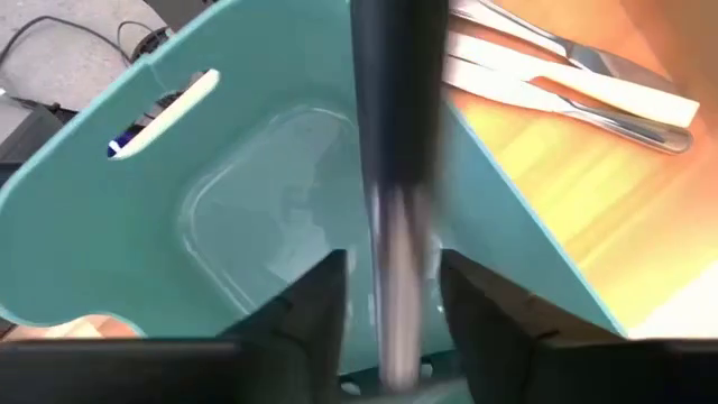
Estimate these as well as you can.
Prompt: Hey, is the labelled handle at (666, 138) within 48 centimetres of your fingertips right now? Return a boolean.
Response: True

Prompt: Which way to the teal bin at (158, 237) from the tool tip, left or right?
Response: Left, no doubt.

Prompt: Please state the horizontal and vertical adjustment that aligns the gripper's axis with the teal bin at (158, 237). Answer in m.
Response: It's 0.137 metres left and 0.040 metres down.

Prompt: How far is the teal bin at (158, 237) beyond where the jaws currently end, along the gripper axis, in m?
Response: The teal bin at (158, 237): 0.108 metres.

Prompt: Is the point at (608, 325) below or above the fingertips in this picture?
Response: In the picture, the point at (608, 325) is below the fingertips.

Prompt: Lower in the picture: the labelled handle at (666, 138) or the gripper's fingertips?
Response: The gripper's fingertips are lower in the picture.

